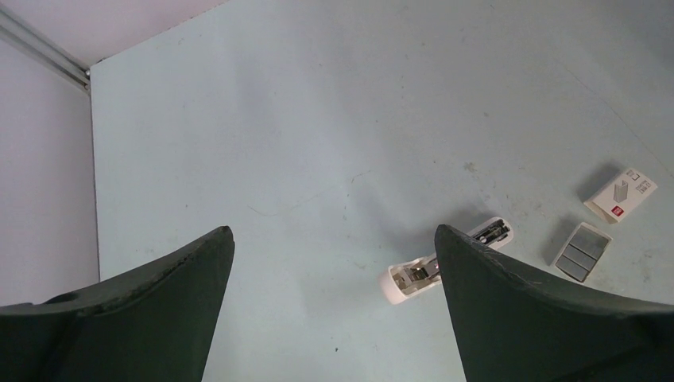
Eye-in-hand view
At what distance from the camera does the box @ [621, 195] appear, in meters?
0.334
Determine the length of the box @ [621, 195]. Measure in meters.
0.057
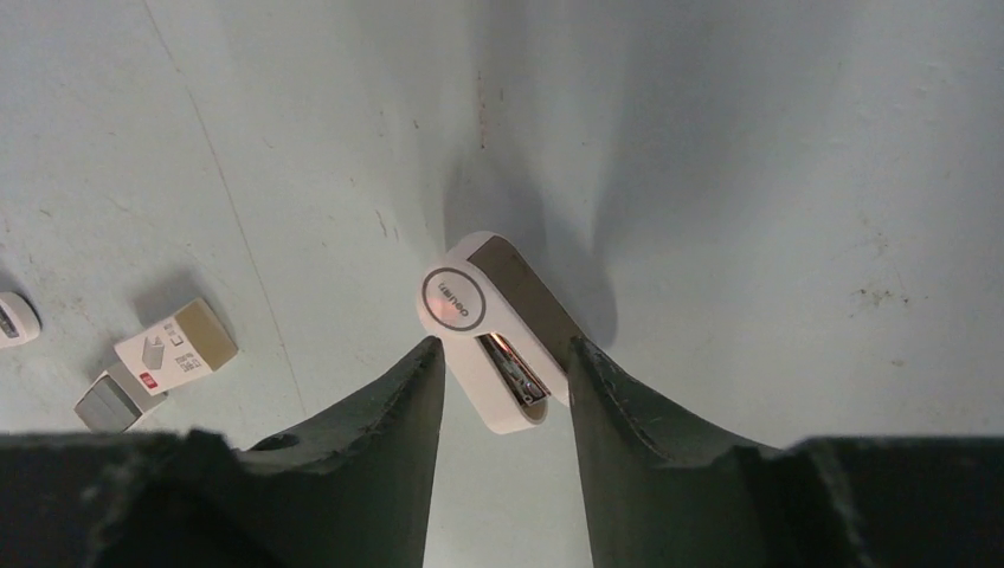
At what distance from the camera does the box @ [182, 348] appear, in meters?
0.220
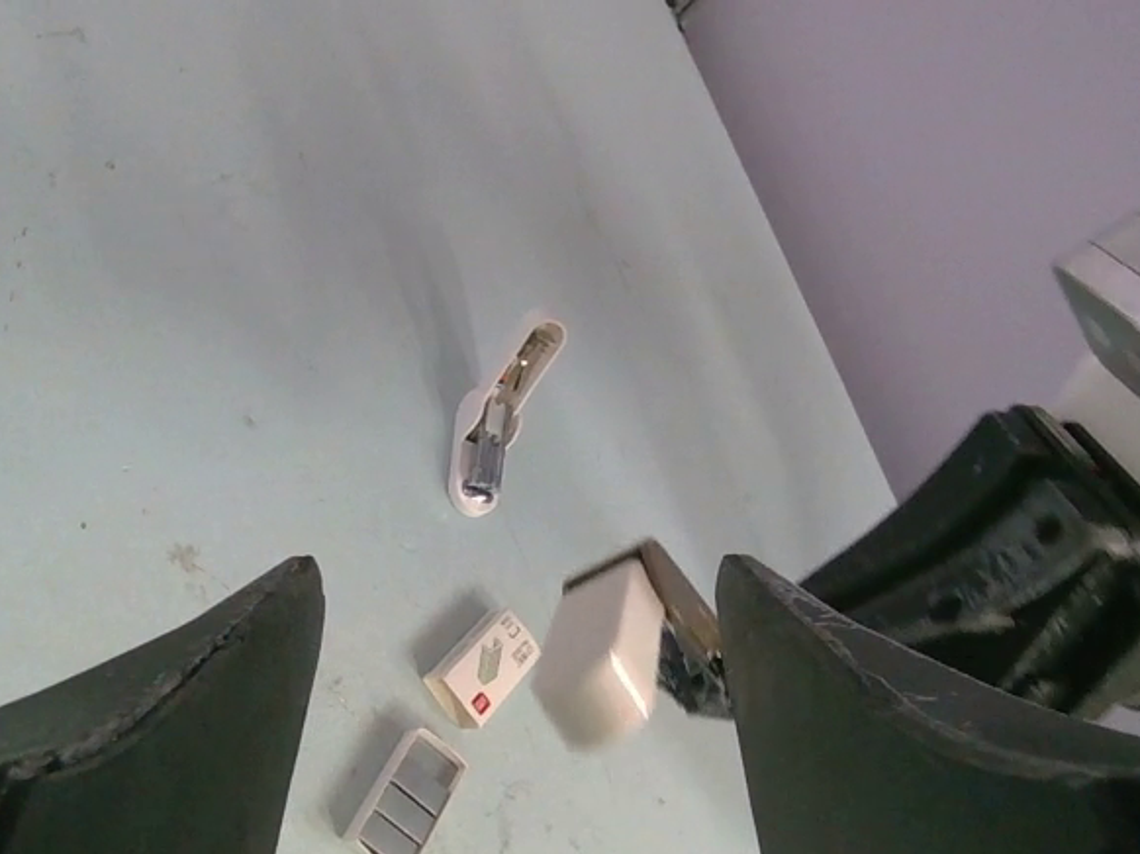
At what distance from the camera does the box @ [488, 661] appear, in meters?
0.398
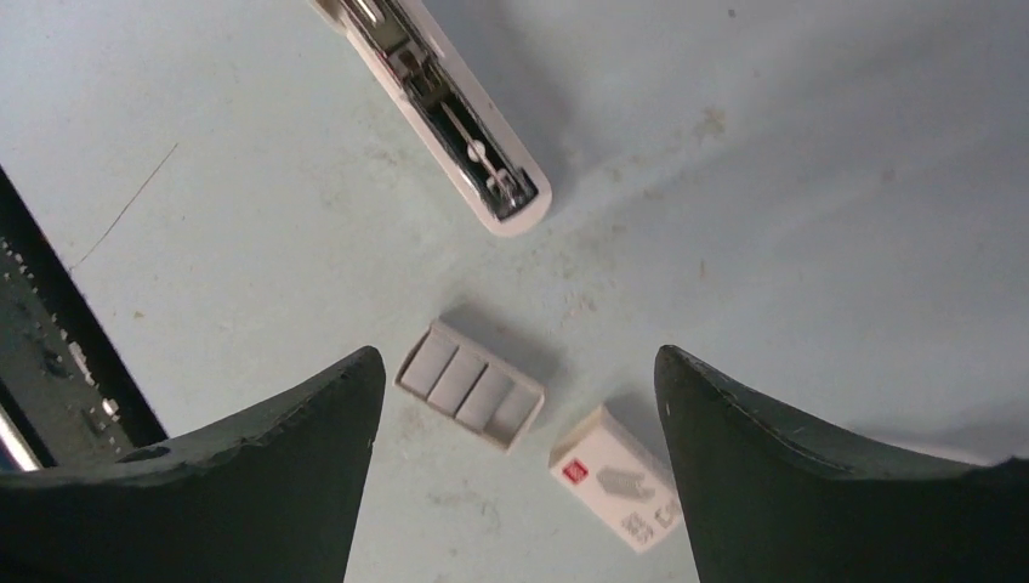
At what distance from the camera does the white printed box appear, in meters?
0.207
